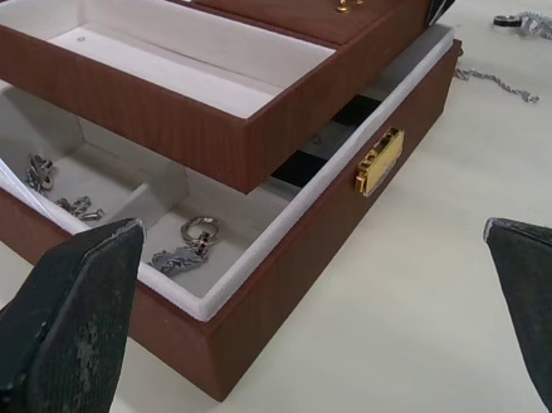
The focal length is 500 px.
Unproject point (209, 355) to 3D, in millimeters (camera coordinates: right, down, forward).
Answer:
(-22, 50, 166)

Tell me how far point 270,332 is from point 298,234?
0.046 m

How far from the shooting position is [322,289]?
22.9cm

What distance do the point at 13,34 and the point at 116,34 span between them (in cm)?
5.8

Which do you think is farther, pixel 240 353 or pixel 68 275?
pixel 240 353

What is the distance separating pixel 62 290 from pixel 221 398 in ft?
0.446

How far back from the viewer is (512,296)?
9.2 cm

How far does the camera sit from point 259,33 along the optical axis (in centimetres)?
20.4

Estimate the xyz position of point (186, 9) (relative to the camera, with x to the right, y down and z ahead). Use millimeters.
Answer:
(-40, -88, 217)

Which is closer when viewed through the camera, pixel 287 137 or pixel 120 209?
pixel 287 137

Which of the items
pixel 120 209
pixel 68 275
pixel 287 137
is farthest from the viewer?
pixel 120 209

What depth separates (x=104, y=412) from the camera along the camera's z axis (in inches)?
3.07

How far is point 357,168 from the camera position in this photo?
209mm

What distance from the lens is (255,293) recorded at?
0.171 metres

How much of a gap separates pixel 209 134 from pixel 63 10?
0.454 feet

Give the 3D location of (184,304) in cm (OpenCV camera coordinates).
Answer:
(-2.8, 3.0, 15.3)

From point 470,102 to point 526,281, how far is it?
0.268 metres

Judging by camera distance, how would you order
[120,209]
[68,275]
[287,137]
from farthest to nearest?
[120,209] > [287,137] > [68,275]

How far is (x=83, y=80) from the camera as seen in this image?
18.7 centimetres

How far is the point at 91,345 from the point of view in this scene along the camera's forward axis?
7.2 centimetres

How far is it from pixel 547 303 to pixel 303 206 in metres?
0.114

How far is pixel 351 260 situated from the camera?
0.792ft
